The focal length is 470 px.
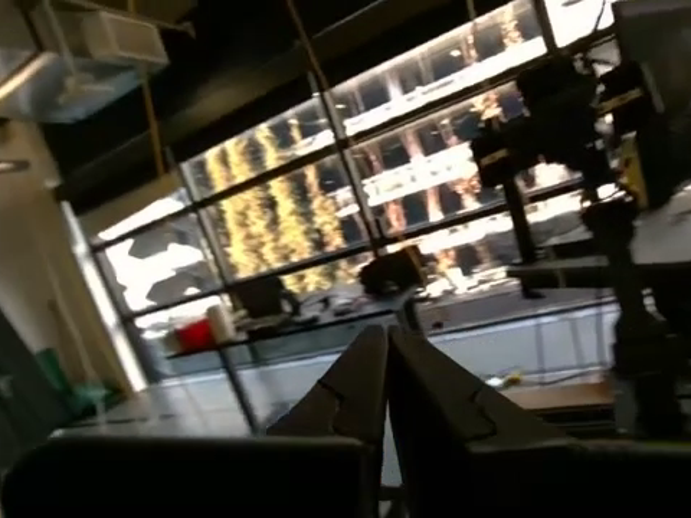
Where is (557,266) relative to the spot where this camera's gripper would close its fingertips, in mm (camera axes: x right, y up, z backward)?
(507, 1, -1024)

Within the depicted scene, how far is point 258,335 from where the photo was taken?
2338 millimetres

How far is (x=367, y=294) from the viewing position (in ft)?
7.690

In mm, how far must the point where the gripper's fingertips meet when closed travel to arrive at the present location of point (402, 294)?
2065

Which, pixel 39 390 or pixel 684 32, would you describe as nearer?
pixel 684 32

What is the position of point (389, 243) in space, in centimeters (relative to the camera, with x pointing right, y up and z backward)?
(32.4, 11.1, -345.4)

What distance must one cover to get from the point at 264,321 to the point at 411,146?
1597 mm

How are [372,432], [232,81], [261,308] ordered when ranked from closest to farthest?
[372,432], [261,308], [232,81]

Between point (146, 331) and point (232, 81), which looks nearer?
point (232, 81)

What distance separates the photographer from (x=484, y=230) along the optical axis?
3.218 m

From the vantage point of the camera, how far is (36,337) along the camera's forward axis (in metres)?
3.873

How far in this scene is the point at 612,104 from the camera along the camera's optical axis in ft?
1.521

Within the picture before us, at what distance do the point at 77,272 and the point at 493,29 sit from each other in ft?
12.760

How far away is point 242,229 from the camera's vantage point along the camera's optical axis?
387.4 centimetres

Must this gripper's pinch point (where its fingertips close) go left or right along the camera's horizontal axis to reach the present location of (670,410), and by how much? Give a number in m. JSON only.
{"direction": "right", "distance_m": 0.454}

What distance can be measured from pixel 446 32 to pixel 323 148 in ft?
3.712

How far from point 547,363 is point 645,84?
2.371 m

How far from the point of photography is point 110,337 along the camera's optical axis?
14.194ft

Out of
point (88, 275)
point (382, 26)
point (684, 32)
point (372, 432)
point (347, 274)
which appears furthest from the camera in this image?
point (88, 275)

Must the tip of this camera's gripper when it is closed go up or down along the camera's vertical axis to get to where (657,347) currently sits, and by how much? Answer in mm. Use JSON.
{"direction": "down", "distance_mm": 102}

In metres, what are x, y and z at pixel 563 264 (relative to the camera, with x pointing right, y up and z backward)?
(0.523, -0.012, -1.120)

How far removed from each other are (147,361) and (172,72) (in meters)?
2.707

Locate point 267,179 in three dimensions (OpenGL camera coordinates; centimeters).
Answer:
(-61.8, 62.9, -367.1)

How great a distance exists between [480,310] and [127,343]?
10.809ft

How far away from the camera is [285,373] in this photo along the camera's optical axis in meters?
3.912

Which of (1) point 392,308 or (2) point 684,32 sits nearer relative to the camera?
(2) point 684,32

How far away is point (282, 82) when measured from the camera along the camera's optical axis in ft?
10.518
